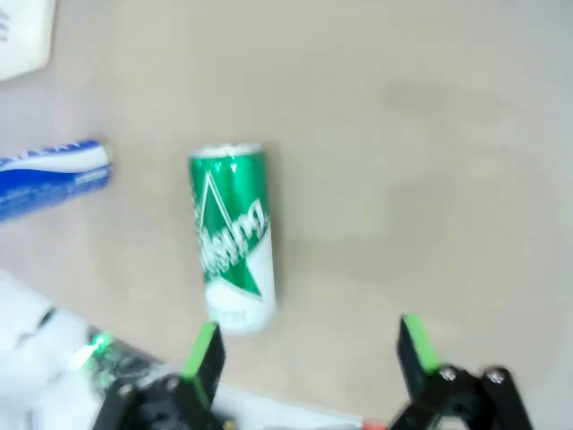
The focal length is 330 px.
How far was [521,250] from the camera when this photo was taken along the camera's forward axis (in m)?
0.189

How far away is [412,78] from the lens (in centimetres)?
18.5

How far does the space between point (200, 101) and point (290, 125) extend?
0.080m

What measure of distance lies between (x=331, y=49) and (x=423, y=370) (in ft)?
0.646

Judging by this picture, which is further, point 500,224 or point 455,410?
point 500,224

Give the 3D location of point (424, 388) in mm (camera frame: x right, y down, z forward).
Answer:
(46, 51, 87)

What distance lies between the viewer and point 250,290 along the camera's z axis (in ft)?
0.744

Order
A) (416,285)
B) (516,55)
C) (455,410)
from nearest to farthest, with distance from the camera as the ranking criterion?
(455,410), (516,55), (416,285)

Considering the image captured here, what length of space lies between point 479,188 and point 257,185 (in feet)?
0.492

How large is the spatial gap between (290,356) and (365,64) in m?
0.265

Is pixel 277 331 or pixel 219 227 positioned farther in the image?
pixel 277 331

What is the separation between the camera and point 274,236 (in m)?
0.263

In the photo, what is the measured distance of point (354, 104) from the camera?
206 millimetres

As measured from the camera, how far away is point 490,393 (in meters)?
0.076

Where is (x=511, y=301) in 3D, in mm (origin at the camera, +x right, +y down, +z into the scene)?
(180, 59, 202)

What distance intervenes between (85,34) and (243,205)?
0.262 meters

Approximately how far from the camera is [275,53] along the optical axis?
8.37 inches

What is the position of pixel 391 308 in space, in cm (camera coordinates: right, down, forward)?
(9.1, 6.7, 24.5)

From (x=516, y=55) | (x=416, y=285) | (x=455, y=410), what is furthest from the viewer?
(x=416, y=285)

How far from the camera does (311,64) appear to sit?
0.678ft

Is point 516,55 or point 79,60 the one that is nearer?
point 516,55

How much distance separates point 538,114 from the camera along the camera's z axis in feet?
0.514

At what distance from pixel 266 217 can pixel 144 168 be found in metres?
0.150
